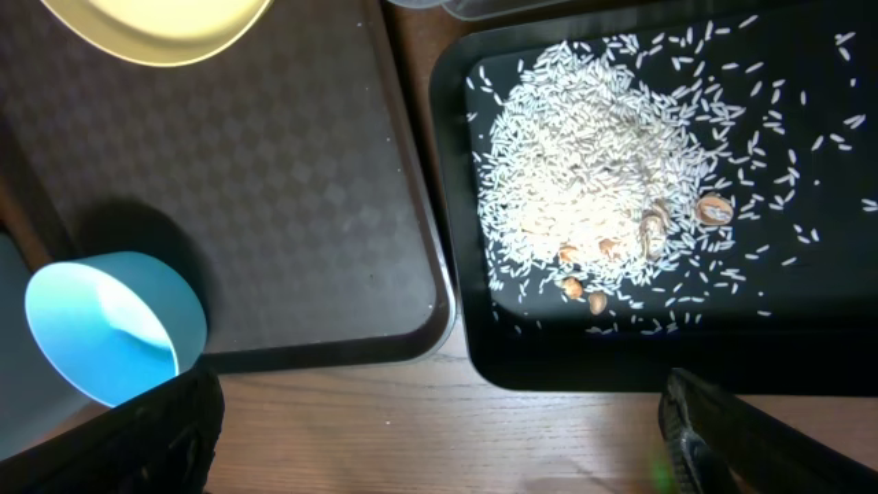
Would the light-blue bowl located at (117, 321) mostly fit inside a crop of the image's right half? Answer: no
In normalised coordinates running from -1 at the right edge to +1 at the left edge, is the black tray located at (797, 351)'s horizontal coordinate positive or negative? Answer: negative
